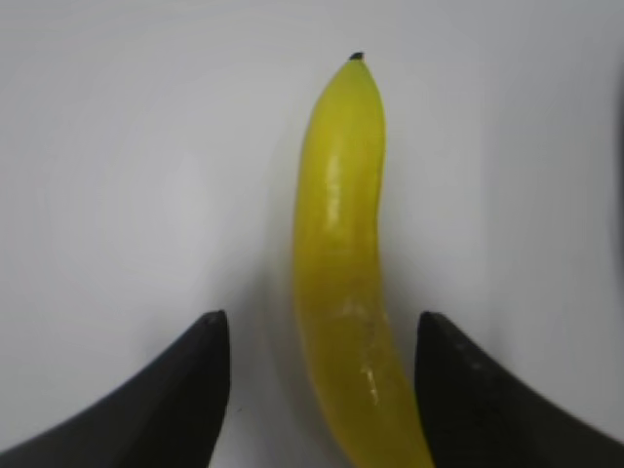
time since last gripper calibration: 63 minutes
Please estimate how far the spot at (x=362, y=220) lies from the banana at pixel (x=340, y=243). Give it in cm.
1.0 cm.

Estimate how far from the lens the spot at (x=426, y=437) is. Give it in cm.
11.1 cm.

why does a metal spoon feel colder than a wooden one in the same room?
Metal conducts heat away from your hand faster than wood does.

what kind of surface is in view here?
plain pale, whitish surface

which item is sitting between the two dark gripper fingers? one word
banana

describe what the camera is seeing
A blurry close-up of a yellow banana-shaped object on a pale surface, with two dark gripper fingertips at the bottom and part of a dark object at the right edge.

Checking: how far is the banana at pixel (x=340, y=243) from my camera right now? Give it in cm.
14.3 cm.

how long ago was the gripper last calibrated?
It was last calibrated 63 minutes ago.

